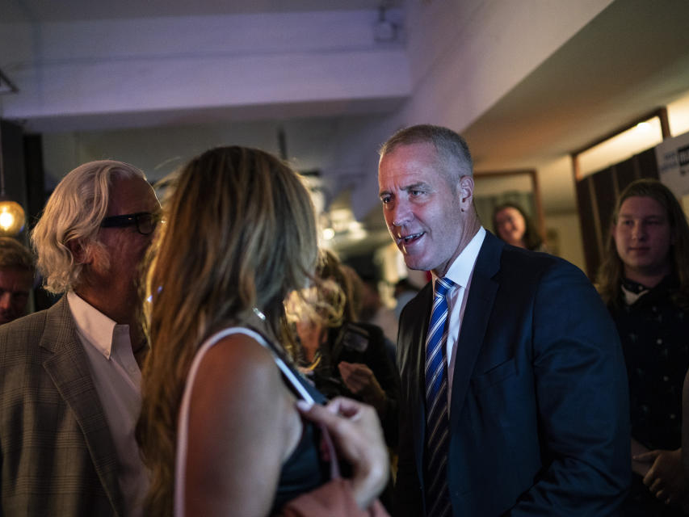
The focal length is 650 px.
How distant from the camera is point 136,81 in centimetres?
631

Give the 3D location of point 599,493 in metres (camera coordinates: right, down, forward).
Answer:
(0.64, 0.59, 1.63)

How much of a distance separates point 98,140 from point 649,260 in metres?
8.00

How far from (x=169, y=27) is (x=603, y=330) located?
5.91 meters

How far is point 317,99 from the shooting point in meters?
6.54

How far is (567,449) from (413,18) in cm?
572

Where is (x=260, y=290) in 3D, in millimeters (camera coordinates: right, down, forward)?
(-155, 59, 1189)

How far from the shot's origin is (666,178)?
467 cm

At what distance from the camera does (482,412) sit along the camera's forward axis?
1.71 meters

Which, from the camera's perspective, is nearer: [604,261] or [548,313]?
[548,313]

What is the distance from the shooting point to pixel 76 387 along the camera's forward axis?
1.66 m

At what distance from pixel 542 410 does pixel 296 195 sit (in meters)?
0.91

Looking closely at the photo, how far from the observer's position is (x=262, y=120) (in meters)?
9.41

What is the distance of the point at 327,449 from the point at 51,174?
7.81m

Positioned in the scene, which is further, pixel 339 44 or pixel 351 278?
pixel 339 44

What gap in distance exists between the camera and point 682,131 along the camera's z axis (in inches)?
199

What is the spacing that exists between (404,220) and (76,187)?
983 millimetres

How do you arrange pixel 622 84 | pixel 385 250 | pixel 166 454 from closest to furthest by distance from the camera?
pixel 166 454, pixel 622 84, pixel 385 250

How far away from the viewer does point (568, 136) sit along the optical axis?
6062 millimetres

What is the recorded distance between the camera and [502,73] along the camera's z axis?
15.6 ft

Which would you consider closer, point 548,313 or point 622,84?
point 548,313

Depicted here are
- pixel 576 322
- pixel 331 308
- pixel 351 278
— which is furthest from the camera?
pixel 351 278

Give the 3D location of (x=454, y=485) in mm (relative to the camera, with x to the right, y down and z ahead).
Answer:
(286, 589, 1687)
